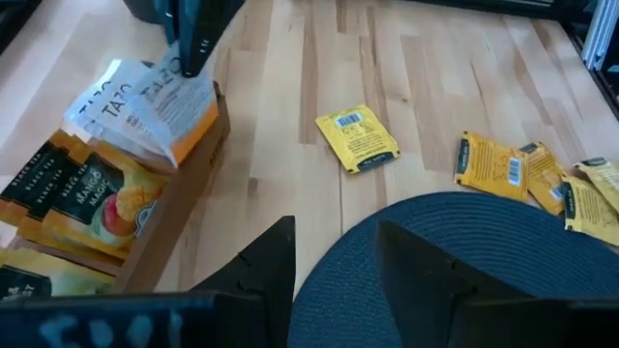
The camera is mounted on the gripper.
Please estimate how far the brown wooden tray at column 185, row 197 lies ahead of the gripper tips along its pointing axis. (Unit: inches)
5.3
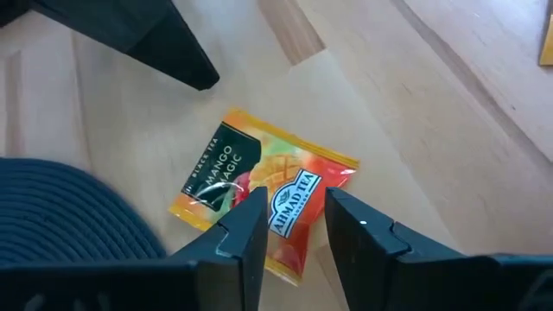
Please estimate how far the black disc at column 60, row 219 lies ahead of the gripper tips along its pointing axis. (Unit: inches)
1.5
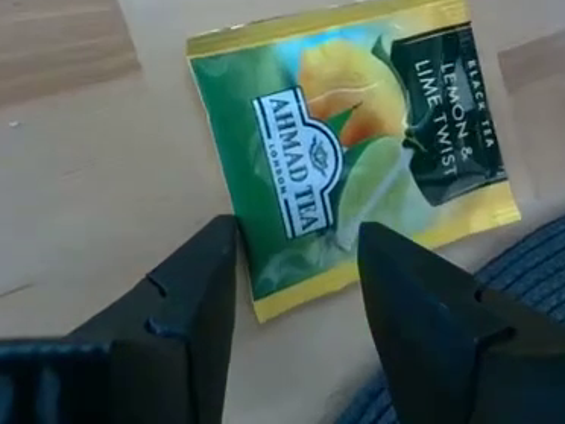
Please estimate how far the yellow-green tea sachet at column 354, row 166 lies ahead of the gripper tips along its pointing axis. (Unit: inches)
0.5
